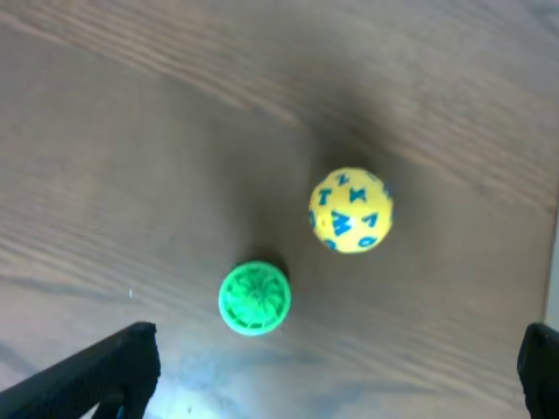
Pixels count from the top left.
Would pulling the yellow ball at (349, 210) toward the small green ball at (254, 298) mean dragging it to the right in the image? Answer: no
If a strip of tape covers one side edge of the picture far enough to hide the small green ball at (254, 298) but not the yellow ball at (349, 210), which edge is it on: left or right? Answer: left
